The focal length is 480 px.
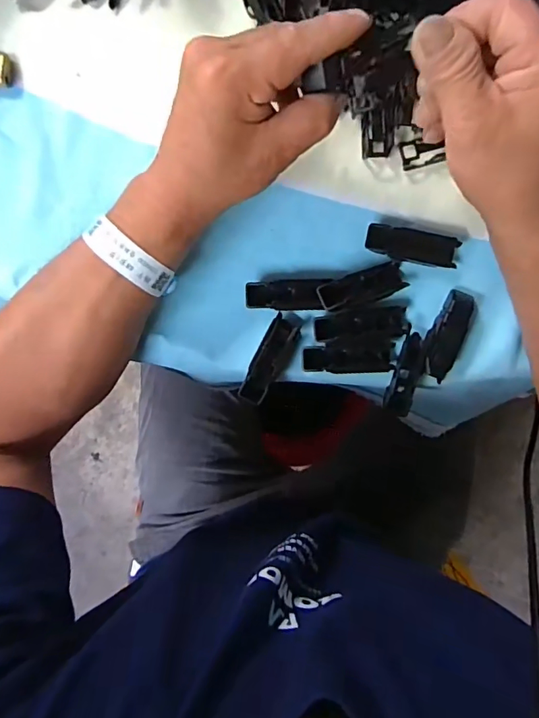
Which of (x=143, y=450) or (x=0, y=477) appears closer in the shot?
(x=0, y=477)

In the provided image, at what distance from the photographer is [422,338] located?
0.350 m

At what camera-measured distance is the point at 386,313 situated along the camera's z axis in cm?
35.2

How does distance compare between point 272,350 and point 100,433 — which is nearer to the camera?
point 272,350

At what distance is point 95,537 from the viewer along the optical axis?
121.4 centimetres

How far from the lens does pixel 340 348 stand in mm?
351

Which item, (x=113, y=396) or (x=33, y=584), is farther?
(x=113, y=396)

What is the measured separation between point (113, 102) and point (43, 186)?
0.268 feet

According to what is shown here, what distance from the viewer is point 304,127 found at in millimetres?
269

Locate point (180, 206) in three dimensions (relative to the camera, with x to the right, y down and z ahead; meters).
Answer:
(-0.054, -0.092, 0.289)

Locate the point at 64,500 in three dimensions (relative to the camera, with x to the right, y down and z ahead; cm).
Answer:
(-53.0, 36.7, 124.2)

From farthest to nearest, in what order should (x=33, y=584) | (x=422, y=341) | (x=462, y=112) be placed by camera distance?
(x=422, y=341)
(x=33, y=584)
(x=462, y=112)

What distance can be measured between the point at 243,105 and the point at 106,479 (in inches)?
44.16

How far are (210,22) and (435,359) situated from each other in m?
0.295

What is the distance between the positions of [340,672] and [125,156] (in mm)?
368

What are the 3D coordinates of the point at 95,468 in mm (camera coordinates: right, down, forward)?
(-440, 277, 1213)

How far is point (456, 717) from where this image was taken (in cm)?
24.0

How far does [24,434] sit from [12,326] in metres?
0.070

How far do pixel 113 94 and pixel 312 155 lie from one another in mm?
155

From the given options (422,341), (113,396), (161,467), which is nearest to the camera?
(422,341)

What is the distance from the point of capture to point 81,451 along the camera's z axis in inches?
48.20

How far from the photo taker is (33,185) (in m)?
0.356

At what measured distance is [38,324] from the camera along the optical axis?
0.308 meters
